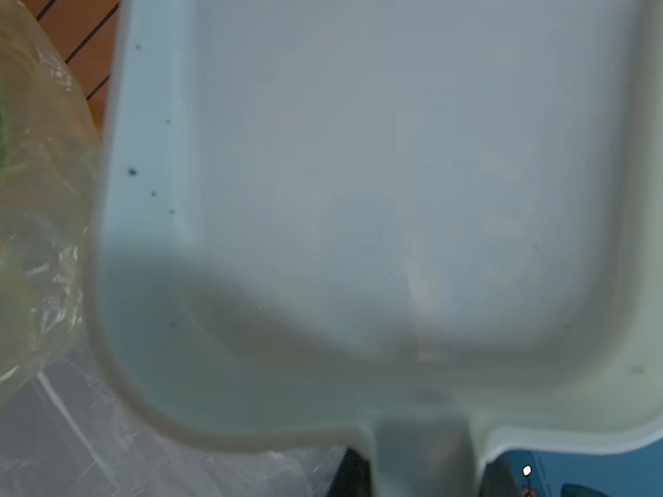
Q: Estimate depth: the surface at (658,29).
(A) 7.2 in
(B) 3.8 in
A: B
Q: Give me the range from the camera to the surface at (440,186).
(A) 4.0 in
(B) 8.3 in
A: A
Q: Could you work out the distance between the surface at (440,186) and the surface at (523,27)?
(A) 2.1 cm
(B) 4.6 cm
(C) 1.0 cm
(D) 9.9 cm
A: B
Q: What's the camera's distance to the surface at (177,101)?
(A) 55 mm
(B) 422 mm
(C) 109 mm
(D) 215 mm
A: C
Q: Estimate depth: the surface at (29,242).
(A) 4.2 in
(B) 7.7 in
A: B
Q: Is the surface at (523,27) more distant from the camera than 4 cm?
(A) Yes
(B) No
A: A
